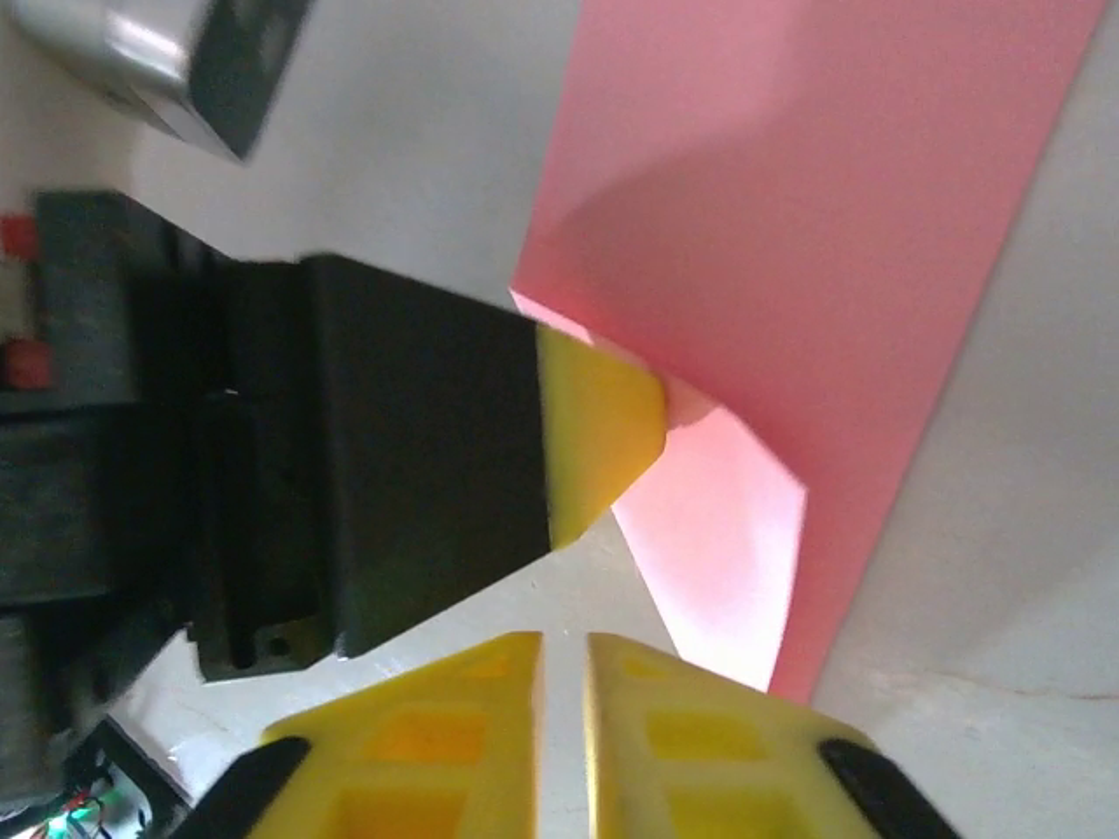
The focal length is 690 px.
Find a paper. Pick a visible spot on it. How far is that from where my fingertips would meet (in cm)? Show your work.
Where the fingertips would meet: at (566, 665), depth ~ 9.4 cm
Paper: at (822, 228), depth ~ 13.4 cm
Forward = object depth - fingertip depth = 13.4 - 9.4 = 4.0 cm
Right of the fingertips ~ 5.1 cm
Down from the fingertips ~ -7.1 cm
Total distance = sqrt(forward**2 + right**2 + down**2) = sqrt(4.0**2 + 5.1**2 + (-7.1)**2) = 9.6 cm
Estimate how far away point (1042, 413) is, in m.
0.119
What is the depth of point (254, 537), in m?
0.101
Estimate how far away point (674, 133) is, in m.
0.147
